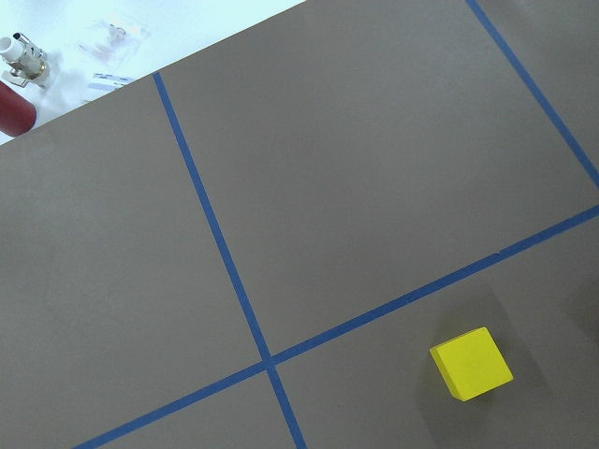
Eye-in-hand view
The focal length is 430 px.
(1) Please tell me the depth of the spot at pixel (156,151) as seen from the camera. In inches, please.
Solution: About 21.7in
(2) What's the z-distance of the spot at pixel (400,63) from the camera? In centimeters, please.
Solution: About 53.6cm
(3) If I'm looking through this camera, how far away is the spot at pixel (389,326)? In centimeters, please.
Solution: About 45.9cm
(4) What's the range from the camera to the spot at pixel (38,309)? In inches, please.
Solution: About 20.4in
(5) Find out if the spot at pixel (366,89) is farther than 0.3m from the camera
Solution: Yes
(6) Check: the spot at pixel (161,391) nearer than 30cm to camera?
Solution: No
